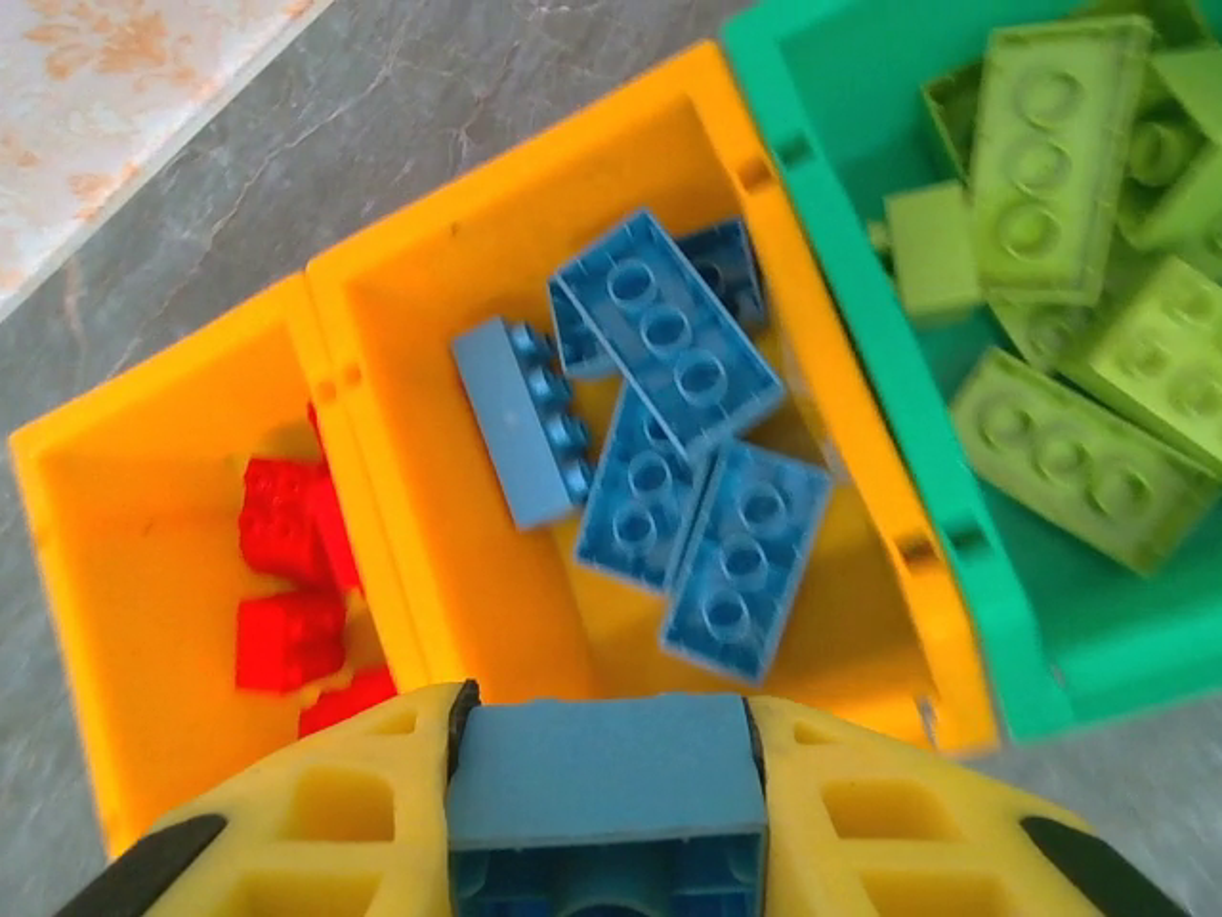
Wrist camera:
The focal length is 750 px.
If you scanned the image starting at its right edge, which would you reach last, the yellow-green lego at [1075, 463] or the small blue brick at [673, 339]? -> the small blue brick
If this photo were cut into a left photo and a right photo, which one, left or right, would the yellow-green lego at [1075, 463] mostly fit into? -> right
